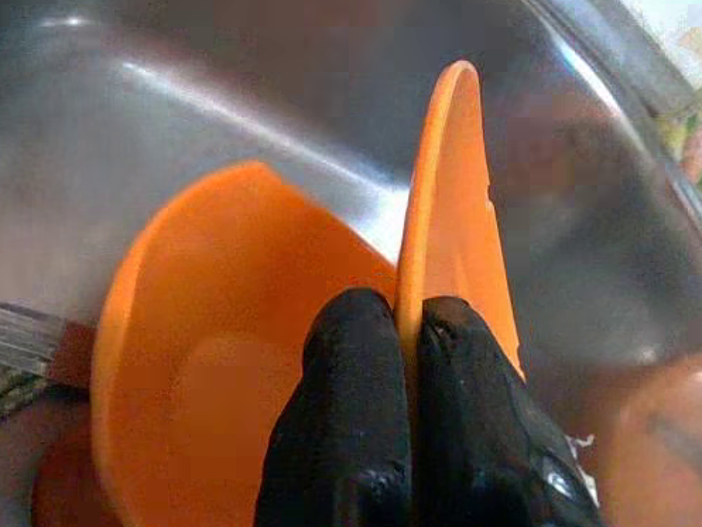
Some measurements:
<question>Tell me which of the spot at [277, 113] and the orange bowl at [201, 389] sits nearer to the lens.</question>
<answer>The orange bowl at [201, 389]</answer>
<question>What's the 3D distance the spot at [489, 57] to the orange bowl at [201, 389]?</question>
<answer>237mm</answer>
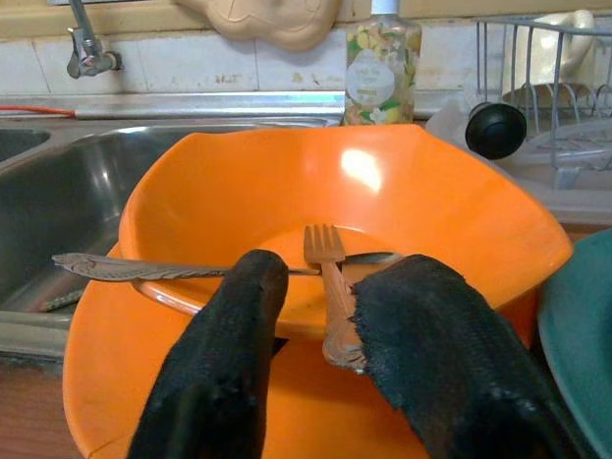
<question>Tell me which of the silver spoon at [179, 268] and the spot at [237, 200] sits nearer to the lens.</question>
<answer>The silver spoon at [179, 268]</answer>
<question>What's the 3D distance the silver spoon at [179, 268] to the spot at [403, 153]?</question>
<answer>170mm</answer>
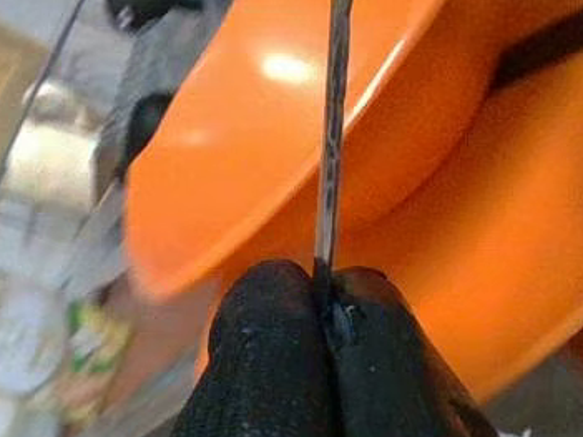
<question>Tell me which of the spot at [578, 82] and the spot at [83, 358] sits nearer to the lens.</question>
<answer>The spot at [578, 82]</answer>
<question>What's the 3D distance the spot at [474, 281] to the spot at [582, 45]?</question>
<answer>68mm</answer>
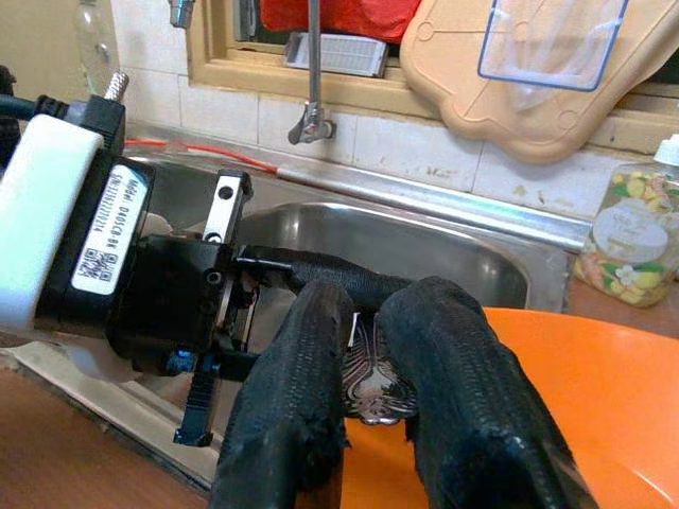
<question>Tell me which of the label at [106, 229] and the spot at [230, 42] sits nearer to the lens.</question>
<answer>The label at [106, 229]</answer>
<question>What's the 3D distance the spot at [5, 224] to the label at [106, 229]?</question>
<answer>19mm</answer>
